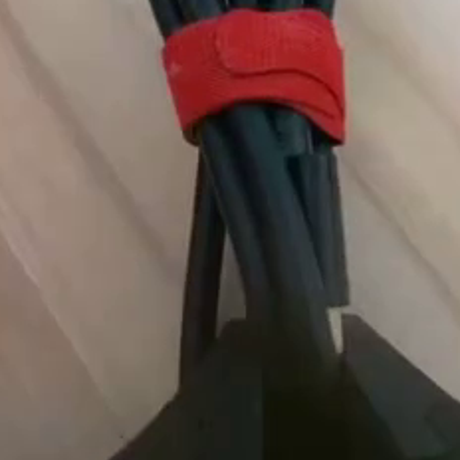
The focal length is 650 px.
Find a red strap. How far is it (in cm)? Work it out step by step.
Location: (250, 56)
Edge pixels: (167, 76), (342, 76)
Size in pixels = 342 - 167 = 175 px
Real size ≈ 2.5 cm
Depth = focal length · real size / size in pixels = 650 · 2.5 / 175 = 9.3 cm
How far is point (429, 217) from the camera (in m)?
0.112
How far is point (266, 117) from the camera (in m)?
0.089
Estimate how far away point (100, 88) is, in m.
0.117
